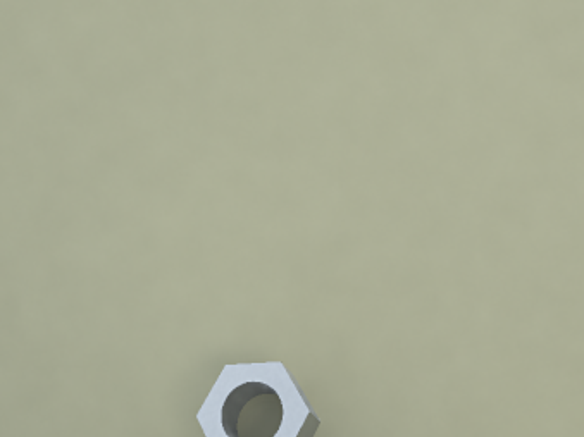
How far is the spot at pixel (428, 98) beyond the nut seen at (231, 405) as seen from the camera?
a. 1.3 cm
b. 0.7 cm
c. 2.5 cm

c. 2.5 cm

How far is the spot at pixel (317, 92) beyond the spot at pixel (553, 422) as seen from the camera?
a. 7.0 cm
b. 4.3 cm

b. 4.3 cm

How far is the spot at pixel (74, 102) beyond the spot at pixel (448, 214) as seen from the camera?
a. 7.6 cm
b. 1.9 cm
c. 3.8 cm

c. 3.8 cm

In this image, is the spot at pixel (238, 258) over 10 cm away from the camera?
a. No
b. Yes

b. Yes

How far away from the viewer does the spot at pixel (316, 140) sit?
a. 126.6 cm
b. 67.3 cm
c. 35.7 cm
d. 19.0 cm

d. 19.0 cm

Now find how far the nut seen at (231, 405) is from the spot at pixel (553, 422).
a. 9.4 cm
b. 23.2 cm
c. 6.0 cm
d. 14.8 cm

c. 6.0 cm

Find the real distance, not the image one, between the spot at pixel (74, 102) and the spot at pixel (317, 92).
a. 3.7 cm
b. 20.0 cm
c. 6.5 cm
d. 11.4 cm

c. 6.5 cm

